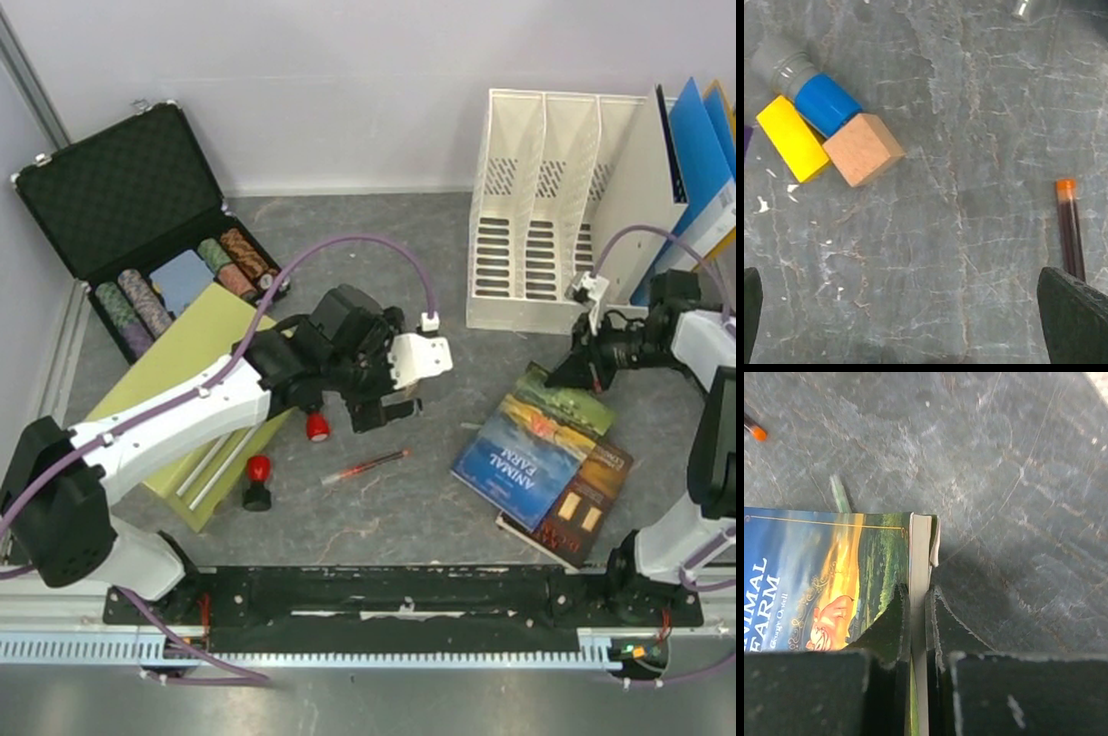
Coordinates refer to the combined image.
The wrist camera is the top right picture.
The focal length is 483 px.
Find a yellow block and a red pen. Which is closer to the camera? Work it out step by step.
Yellow block: pixel (793, 138), depth ≈ 29.1 cm
Red pen: pixel (1069, 231), depth ≈ 26.1 cm
Depths: 26.1 < 29.1
Closer: red pen
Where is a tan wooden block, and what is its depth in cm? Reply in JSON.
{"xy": [862, 149], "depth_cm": 26.2}
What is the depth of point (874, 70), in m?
0.28
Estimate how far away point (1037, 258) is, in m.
0.27
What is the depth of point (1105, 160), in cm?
25.6
